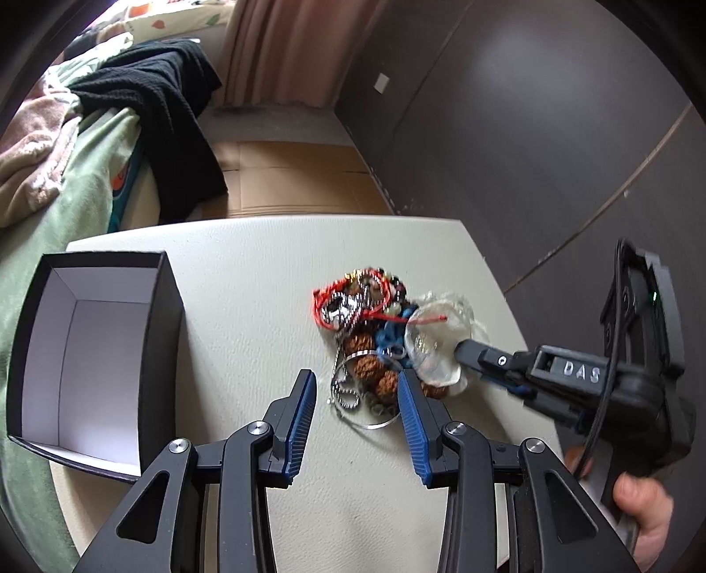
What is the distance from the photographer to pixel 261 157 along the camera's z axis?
0.924 m

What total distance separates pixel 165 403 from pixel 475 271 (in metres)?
0.299

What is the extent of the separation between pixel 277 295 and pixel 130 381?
12.2 centimetres

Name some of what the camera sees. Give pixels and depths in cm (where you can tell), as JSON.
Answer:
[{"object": "brown beads", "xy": [369, 366], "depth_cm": 16.4}, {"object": "open black box", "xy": [95, 357]}, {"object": "white tabletop", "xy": [247, 309], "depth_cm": 17.8}, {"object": "red cord", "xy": [317, 311]}, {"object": "sheer pouch", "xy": [435, 348], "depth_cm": 17.5}, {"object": "thin silver hoop", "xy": [375, 423]}]

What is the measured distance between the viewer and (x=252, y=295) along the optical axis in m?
0.185

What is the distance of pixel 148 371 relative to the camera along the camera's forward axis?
9.2cm

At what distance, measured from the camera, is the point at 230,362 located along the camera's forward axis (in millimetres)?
158

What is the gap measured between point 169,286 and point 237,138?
1181mm

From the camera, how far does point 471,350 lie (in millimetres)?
163

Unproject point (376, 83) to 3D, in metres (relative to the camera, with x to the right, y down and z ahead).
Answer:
(0.096, -1.011, 0.918)

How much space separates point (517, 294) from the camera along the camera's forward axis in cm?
58.7

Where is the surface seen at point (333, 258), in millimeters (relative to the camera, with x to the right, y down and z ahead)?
(-18, -40, 224)

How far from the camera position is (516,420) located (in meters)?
0.205

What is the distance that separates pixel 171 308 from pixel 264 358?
0.068m

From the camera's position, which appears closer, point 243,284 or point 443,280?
point 243,284

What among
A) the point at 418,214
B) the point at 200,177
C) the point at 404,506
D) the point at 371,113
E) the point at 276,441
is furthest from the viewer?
the point at 371,113

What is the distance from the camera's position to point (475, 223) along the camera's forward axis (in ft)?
2.206

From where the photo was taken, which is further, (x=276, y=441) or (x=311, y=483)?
(x=311, y=483)
